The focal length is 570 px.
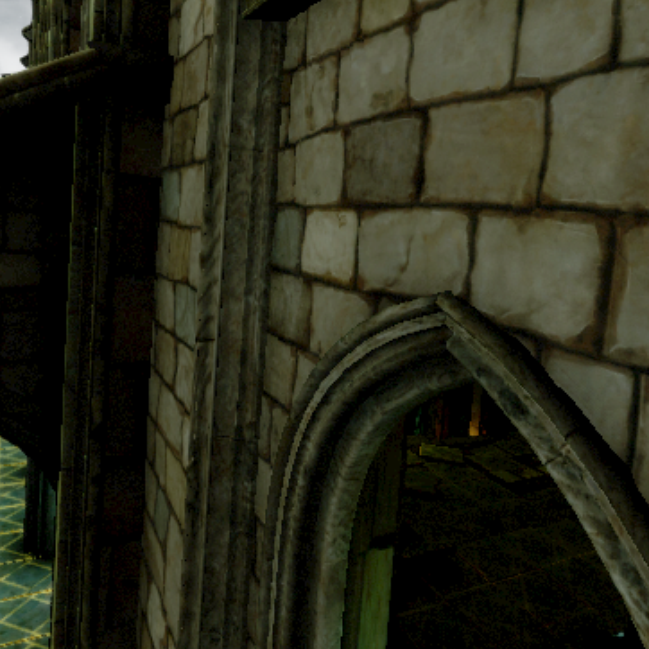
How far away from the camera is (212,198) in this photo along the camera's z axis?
10.1ft

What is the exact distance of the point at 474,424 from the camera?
23.6 metres

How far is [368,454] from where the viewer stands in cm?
279

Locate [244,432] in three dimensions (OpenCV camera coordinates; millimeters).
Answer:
(-459, 586, 3334)

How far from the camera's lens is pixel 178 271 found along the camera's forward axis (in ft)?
11.8

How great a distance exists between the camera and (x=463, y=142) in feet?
5.93

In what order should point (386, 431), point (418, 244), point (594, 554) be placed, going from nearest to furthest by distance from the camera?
point (418, 244)
point (386, 431)
point (594, 554)

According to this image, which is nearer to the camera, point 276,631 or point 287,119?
point 287,119

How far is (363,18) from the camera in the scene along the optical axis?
88.8 inches

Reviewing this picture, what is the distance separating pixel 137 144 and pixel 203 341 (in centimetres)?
165

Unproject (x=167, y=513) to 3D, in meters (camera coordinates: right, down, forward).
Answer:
(-1.03, 1.20, 3.89)

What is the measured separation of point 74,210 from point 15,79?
96 cm

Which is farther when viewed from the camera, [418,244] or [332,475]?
[332,475]

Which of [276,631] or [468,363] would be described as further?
[276,631]

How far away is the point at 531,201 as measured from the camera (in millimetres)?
1608

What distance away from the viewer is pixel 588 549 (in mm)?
12580

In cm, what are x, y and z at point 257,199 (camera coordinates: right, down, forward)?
(-37, -70, 308)

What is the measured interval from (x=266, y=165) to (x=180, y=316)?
1.14m

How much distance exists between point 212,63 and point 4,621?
8.86 metres

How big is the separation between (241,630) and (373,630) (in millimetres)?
1277

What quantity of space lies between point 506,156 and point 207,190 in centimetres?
184

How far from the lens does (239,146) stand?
3040 millimetres

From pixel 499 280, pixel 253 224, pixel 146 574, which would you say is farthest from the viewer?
pixel 146 574
